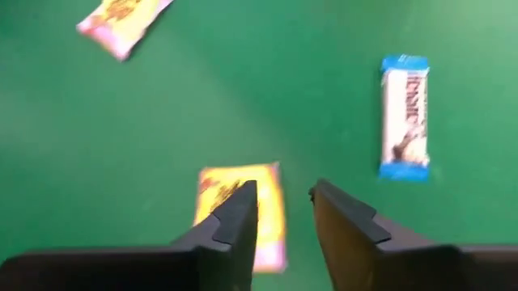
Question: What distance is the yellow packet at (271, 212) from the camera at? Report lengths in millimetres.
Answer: 205 mm

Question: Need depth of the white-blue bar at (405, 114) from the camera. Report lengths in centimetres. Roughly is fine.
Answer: 20 cm

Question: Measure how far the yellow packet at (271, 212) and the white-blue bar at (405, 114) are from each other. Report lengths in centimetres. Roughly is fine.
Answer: 12 cm

